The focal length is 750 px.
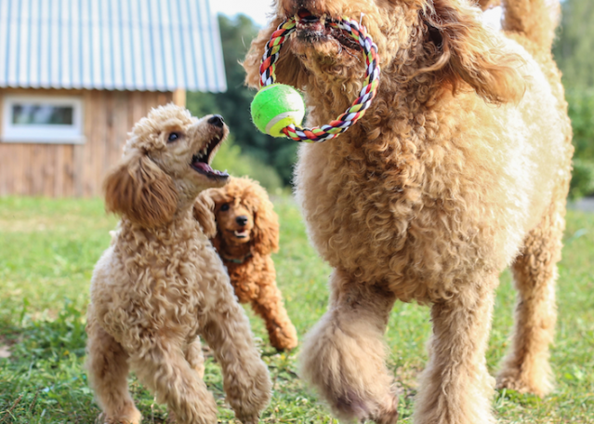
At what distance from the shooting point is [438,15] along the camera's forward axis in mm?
2956

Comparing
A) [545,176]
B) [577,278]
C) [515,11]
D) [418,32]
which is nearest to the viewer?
[418,32]

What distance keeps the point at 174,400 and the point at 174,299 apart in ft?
1.36

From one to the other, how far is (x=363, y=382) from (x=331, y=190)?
78cm

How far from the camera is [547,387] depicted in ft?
13.7

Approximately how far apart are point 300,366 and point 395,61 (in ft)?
4.34

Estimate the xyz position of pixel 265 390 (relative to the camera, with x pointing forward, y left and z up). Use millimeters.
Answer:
(3318, 139, -790)

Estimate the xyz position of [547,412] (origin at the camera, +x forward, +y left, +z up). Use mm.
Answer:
(3845, -1296, -1034)

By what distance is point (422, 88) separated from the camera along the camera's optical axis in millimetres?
2935

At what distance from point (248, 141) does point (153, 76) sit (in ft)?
71.4

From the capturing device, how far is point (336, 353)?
9.87 feet

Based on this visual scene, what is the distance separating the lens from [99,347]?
3327 mm

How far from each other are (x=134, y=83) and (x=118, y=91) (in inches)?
21.2

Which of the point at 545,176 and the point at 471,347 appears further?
the point at 545,176

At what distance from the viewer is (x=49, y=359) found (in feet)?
14.0

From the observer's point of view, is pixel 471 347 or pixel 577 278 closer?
pixel 471 347

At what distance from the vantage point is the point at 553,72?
15.2ft

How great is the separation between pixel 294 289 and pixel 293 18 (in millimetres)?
3521

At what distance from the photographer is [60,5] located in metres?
16.3

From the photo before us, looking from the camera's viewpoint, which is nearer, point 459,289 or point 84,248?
point 459,289

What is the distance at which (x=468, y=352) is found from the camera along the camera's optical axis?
3136 millimetres

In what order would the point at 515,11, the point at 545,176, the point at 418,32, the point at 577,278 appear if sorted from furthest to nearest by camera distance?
the point at 577,278
the point at 515,11
the point at 545,176
the point at 418,32

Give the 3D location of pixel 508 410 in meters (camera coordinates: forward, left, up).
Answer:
(3.85, -1.09, -1.02)
